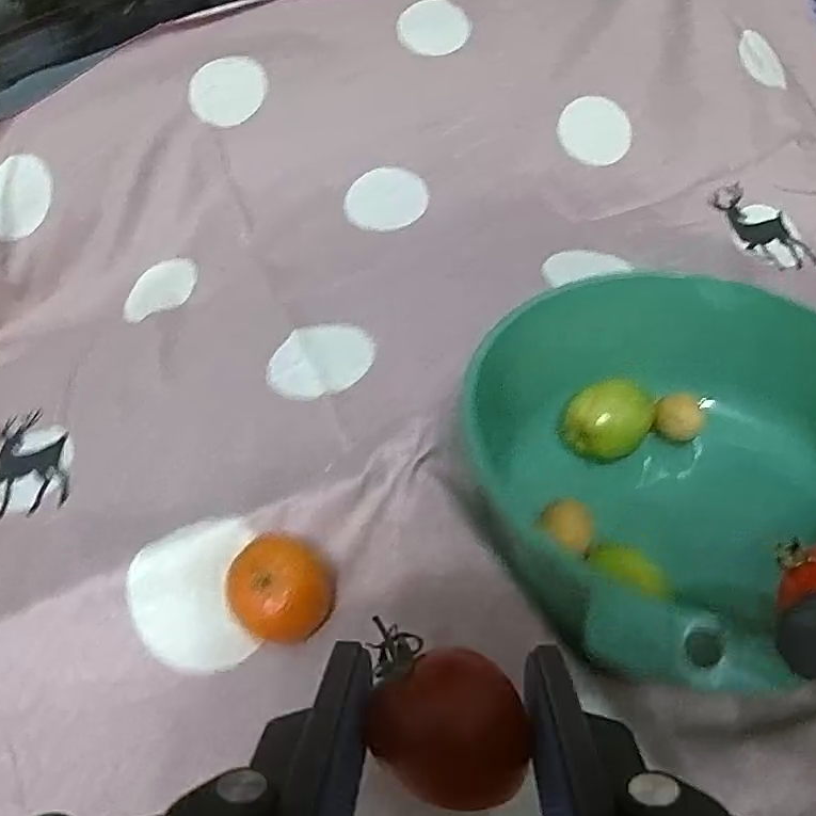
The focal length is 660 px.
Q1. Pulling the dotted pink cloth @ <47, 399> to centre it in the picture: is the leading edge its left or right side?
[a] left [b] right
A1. [b]

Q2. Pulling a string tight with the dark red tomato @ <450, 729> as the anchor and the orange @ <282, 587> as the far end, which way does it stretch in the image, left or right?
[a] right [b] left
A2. [b]

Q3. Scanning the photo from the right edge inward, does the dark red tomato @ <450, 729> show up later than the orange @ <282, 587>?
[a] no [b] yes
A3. [a]

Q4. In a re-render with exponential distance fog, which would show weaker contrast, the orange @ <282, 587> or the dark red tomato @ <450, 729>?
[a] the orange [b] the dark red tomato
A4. [a]

